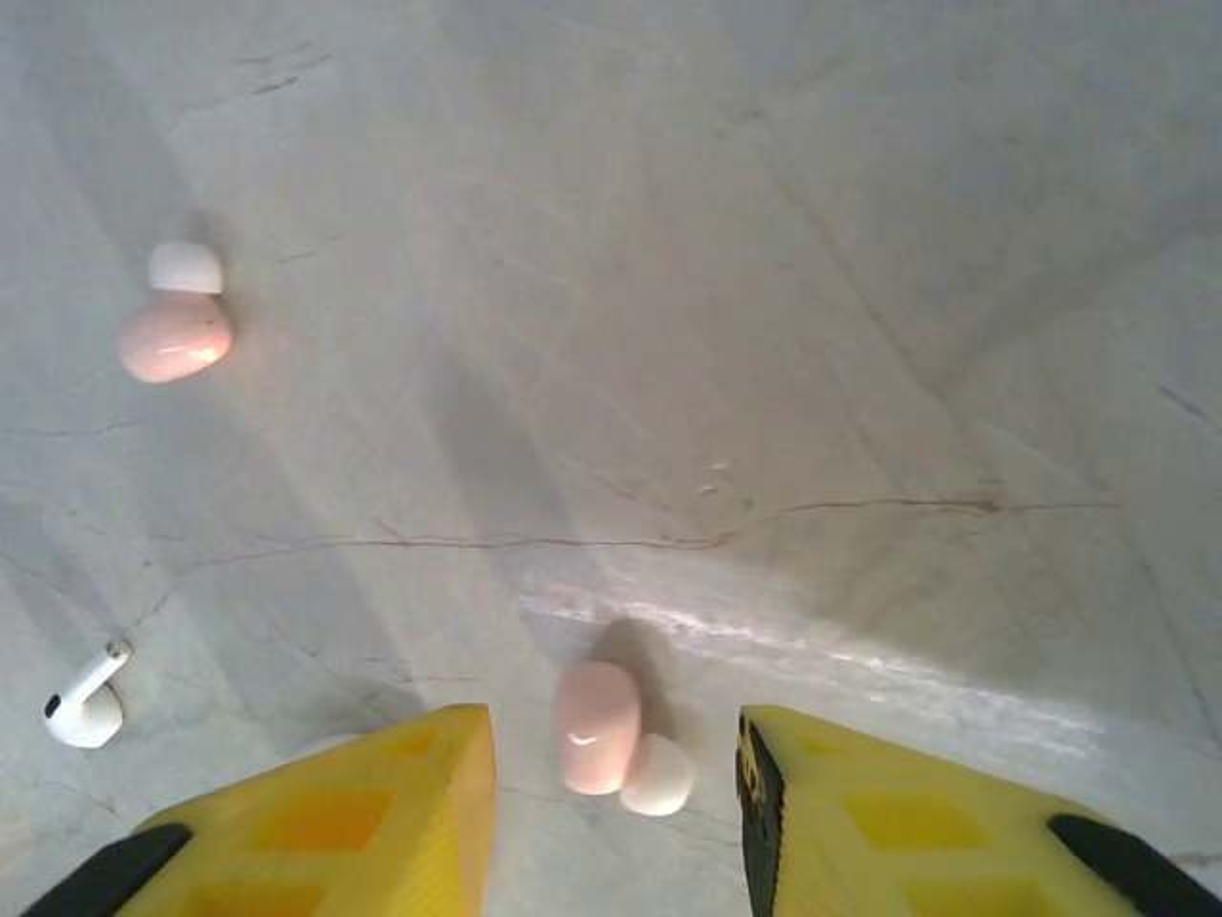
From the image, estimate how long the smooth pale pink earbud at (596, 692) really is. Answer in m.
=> 0.021
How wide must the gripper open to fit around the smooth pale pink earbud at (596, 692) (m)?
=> 0.014
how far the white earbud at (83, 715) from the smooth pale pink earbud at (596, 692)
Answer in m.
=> 0.143
